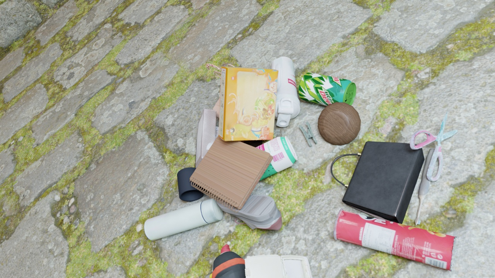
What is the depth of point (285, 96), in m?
1.02
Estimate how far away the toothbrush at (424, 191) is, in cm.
80.4
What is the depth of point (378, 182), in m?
0.82
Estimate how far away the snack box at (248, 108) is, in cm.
97.7
